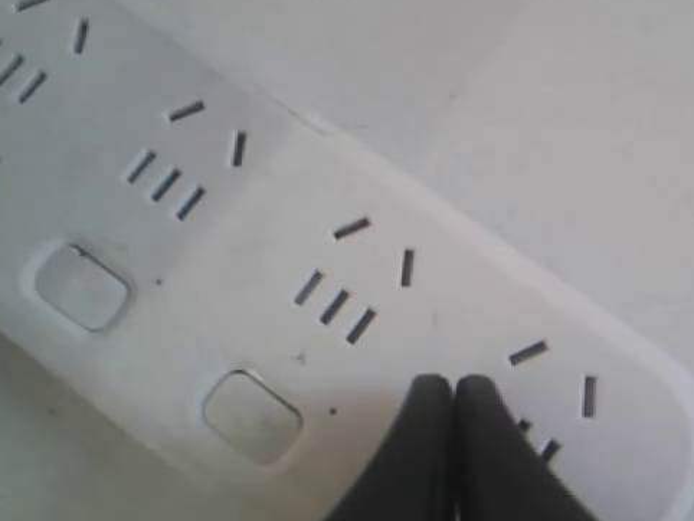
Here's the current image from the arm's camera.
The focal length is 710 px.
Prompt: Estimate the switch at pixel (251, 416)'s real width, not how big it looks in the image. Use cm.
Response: Approx. 1.3 centimetres.

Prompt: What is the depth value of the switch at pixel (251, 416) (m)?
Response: Approx. 0.135 metres.

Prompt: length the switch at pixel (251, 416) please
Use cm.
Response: Approx. 1.9 centimetres.

